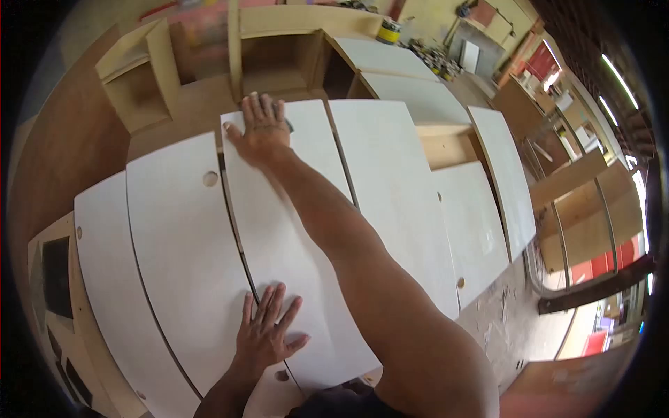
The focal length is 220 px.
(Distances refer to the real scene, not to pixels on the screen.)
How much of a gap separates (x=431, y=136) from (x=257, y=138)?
559mm

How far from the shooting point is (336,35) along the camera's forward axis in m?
1.14

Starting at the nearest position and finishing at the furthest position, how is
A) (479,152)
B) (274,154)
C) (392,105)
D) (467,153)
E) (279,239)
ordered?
(274,154) → (279,239) → (392,105) → (479,152) → (467,153)

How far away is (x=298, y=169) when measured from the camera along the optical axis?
0.33 meters

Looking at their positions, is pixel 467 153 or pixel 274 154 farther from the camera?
pixel 467 153

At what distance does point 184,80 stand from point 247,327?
7.980 ft

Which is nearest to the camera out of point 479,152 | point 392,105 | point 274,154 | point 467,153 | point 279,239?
point 274,154

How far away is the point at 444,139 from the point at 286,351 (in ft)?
2.55

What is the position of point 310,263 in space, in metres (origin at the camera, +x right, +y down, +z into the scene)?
(-0.050, 0.112, 0.404)

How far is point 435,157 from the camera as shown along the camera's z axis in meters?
0.67

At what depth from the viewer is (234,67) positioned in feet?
3.89

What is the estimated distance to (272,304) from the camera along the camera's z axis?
1.162 ft

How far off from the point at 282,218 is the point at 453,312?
53.8 cm

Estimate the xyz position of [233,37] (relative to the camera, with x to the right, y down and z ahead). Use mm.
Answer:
(-697, -1154, 996)

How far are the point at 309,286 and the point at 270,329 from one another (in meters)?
0.12

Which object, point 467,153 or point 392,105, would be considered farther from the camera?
point 467,153

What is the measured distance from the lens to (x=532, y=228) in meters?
0.72

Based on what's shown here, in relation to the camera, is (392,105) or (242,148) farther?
(392,105)

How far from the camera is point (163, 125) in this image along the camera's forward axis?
140.6 centimetres

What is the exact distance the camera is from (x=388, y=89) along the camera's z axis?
955 millimetres

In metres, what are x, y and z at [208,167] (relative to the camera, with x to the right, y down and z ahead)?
(-0.255, -0.078, 0.370)

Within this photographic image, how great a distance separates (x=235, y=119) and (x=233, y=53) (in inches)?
47.92

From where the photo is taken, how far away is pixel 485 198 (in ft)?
2.08
